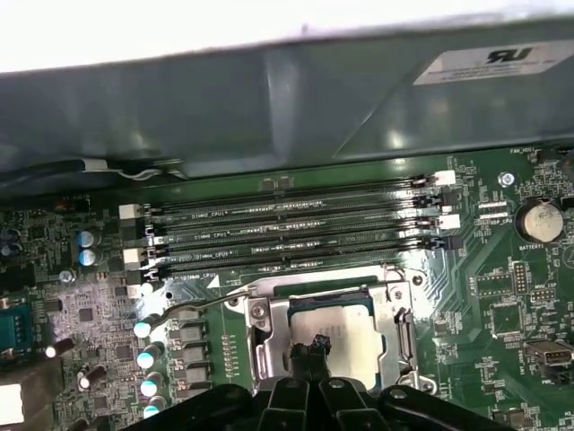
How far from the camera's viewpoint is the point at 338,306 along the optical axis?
0.575ft

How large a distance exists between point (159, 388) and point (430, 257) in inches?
6.02

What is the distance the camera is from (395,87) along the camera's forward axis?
82mm

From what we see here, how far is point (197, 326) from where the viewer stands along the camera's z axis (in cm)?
17.5

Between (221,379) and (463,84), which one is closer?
(463,84)

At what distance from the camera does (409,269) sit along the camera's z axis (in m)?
0.183

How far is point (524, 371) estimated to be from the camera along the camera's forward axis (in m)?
0.185

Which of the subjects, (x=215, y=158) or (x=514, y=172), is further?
(x=514, y=172)

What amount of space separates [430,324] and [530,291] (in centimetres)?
5.7

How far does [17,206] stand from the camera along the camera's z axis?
0.589ft

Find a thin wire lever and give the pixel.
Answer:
[193, 308]

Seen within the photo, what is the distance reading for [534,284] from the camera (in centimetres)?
18.5

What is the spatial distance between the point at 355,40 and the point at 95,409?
207 millimetres

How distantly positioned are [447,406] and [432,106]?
0.084 meters

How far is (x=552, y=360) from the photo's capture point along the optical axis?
173mm

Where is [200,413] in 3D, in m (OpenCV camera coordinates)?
(-0.022, 0.051, 0.092)

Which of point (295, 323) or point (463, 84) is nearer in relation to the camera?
point (463, 84)

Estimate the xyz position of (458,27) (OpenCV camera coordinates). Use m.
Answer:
(0.029, -0.032, 0.058)
